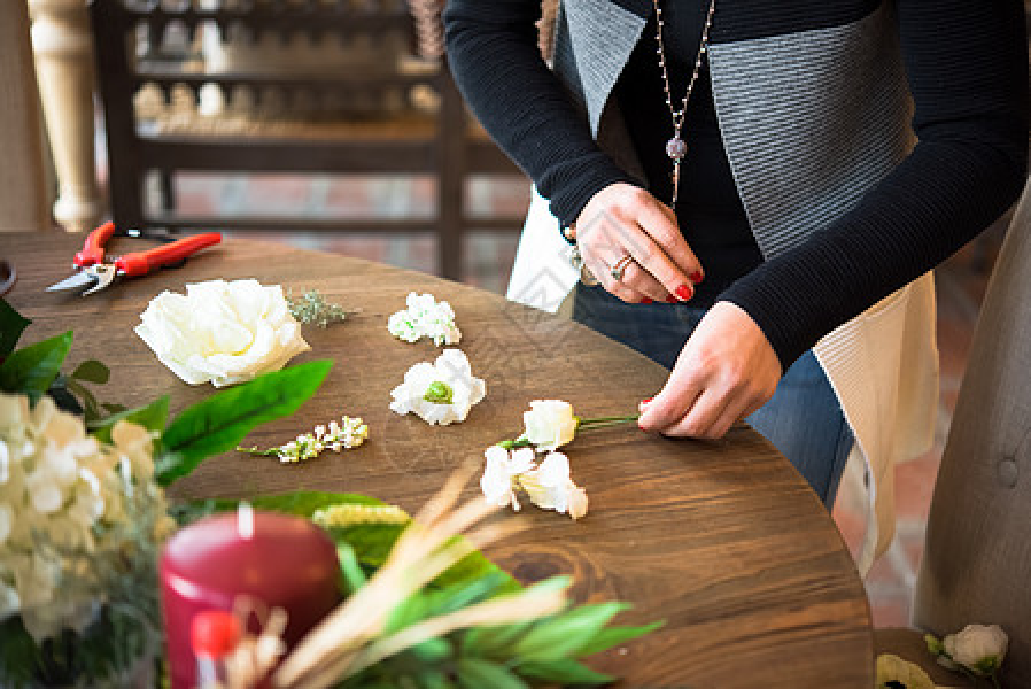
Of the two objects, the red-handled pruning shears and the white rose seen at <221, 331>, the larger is the red-handled pruning shears.
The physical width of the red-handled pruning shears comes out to 0.05 meters.
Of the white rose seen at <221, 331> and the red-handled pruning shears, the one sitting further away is the red-handled pruning shears.
